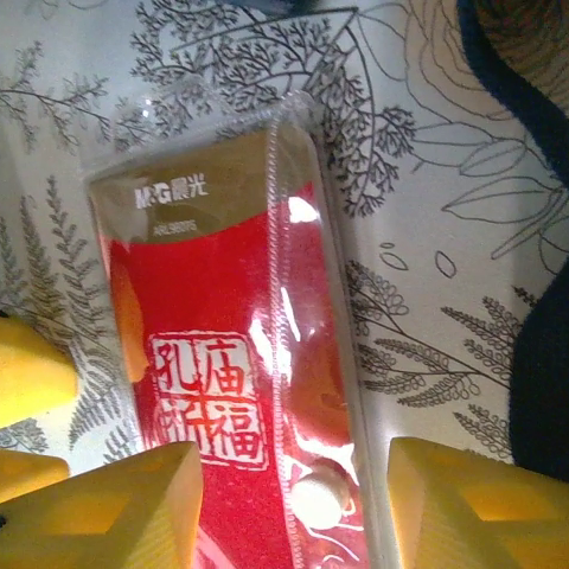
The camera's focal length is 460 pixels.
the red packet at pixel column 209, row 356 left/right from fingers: 2 cm to the left.
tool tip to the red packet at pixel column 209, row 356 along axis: 3 cm.
